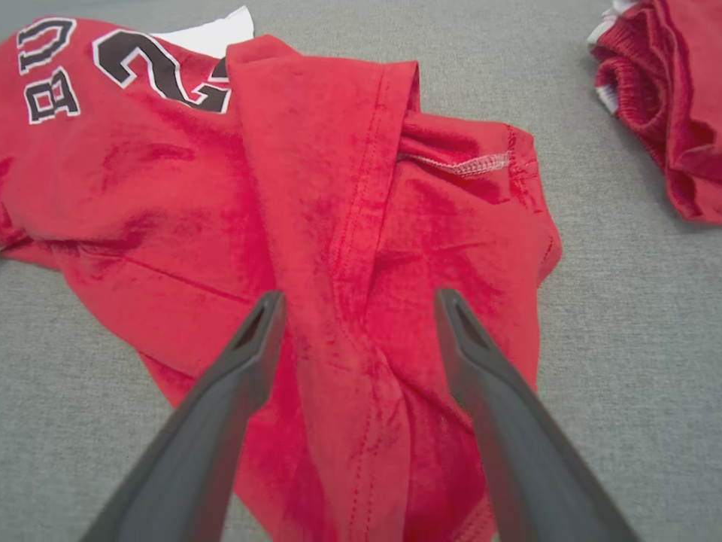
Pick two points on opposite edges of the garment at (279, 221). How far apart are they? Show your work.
Physical size ≈ 20.6 cm
Opposite edges: (151, 373), (415, 63)
Size in pixels = √((415 − 151)² + (373 − 63)²) = 407 px
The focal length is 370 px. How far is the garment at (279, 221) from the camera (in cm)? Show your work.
Distance = focal length × physical size ÷ size in pixels = 370 × 20.6 ÷ 407 = 18.7 cm
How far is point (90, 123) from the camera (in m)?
0.18
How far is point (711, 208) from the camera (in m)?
0.17
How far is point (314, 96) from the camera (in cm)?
19.1
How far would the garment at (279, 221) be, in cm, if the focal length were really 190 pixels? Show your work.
Distance = focal length × physical size ÷ size in pixels = 190 × 20.6 ÷ 407 = 9.6 cm
